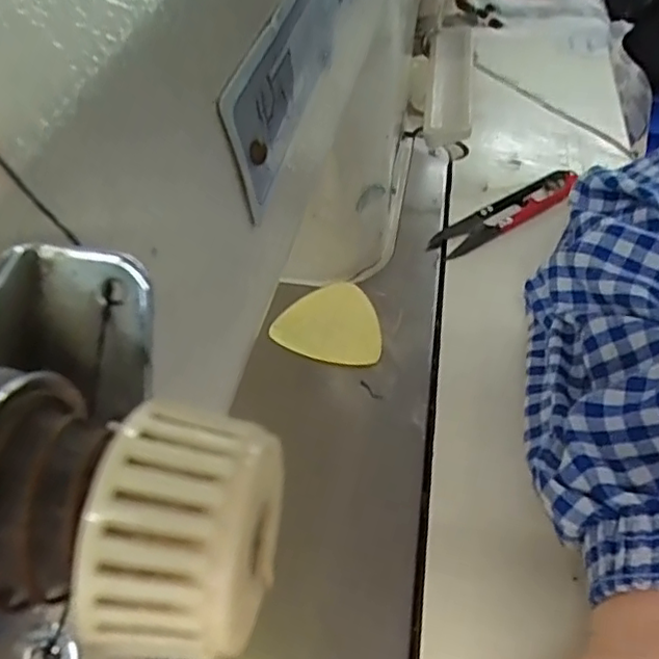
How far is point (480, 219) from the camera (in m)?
0.38
